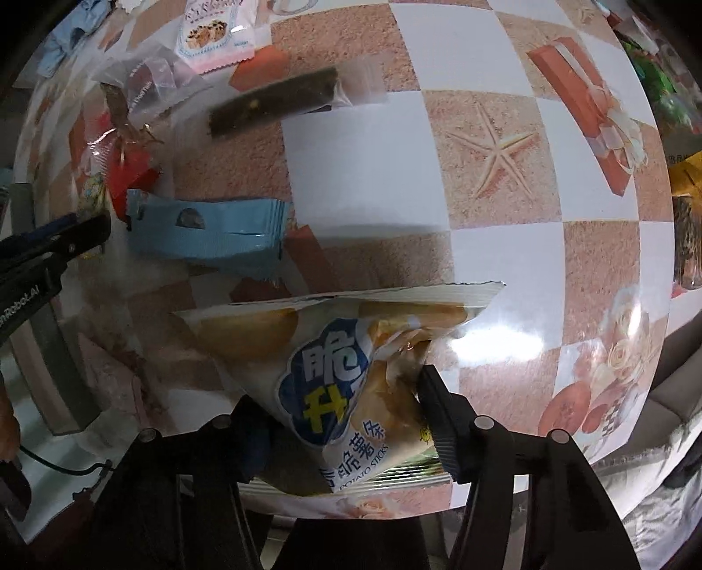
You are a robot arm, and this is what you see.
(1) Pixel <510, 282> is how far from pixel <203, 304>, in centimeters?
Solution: ~16.2 centimeters
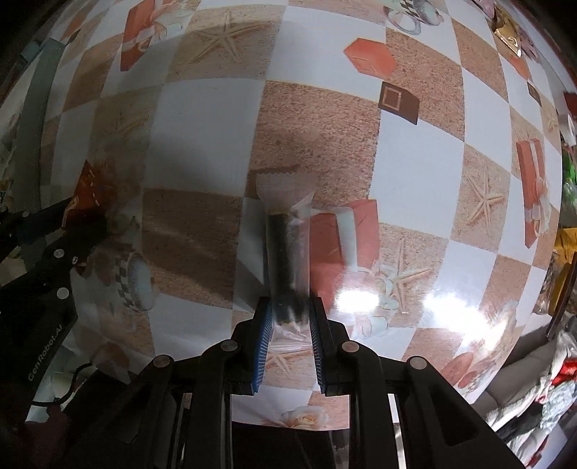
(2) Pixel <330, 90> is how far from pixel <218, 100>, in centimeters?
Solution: ~5.8 centimeters
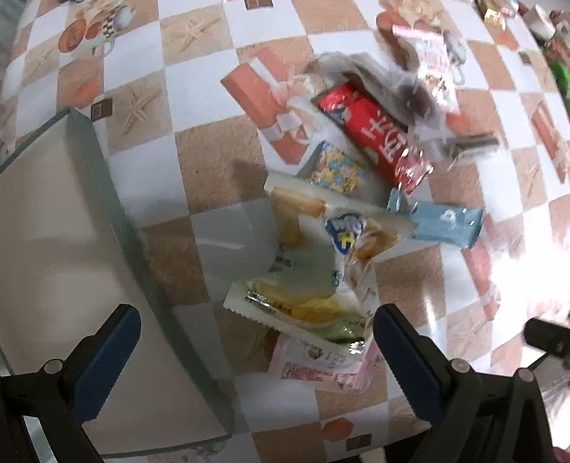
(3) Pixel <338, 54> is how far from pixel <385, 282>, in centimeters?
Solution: ~20.7 centimeters
